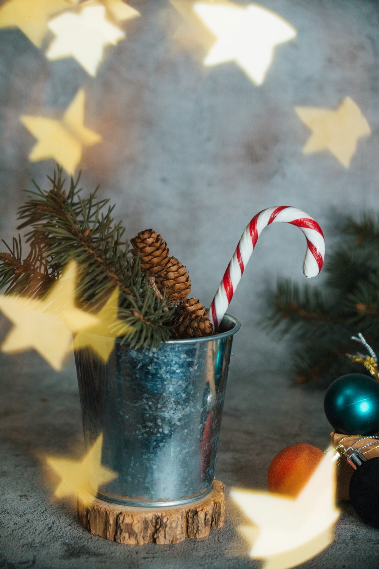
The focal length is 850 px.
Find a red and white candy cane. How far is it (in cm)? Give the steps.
Pixel: (249, 244)
Opposite edges: (209, 310), (312, 218)
Size in pixels = sqrt((312 - 209)^2 + (310 - 218)^2) = 138 px
True size: about 9.8 cm
Depth = focal length * true size / size in pixels = 850 * 9.8 / 138 = 60.4 cm
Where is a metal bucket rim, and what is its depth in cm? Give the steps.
Pixel: (196, 340)
Opposite edges: (86, 334), (239, 329)
Size in pixels = sqrt((239 - 86)^2 + (334 - 329)^2) = 153 px
True size: about 10.5 cm
Depth = focal length * true size / size in pixels = 850 * 10.5 / 153 = 58.3 cm
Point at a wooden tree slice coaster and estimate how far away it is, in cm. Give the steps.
Pixel: (153, 519)
Opposite edges: (80, 521), (224, 516)
Size in pixels = sqrt((224 - 80)^2 + (521 - 516)^2) = 144 px
True size: about 10.0 cm
Depth = focal length * true size / size in pixels = 850 * 10.0 / 144 = 59.0 cm
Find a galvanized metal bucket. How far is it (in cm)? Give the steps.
Pixel: (157, 417)
Opposite edges: (133, 504), (179, 340)
Size in pixels = sqrt((179 - 133)^2 + (504 - 340)^2) = 170 px
True size: about 11.5 cm
Depth = focal length * true size / size in pixels = 850 * 11.5 / 170 = 57.5 cm
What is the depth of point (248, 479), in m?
0.690
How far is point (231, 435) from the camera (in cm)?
78.8
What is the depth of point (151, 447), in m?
0.574
